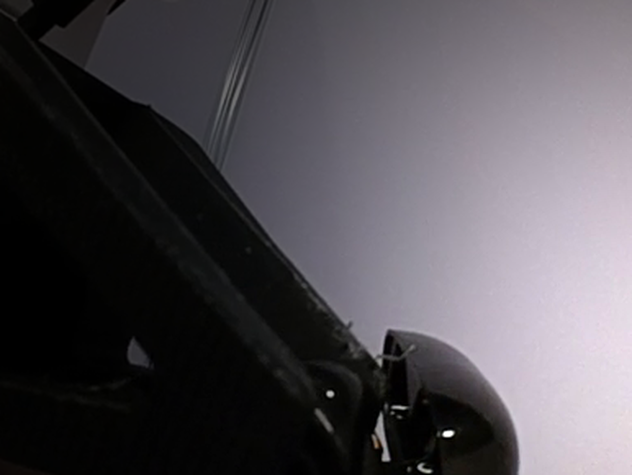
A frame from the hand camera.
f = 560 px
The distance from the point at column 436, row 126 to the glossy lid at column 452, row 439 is 68 cm.
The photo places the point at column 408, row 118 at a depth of 74 cm.
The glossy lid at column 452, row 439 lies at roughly 7 cm from the camera.
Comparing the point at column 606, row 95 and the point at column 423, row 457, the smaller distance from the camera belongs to the point at column 423, row 457.
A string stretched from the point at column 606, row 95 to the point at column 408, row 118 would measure 27 cm.
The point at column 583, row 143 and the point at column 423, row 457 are 62 cm apart.
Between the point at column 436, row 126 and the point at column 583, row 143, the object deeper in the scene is the point at column 436, row 126.
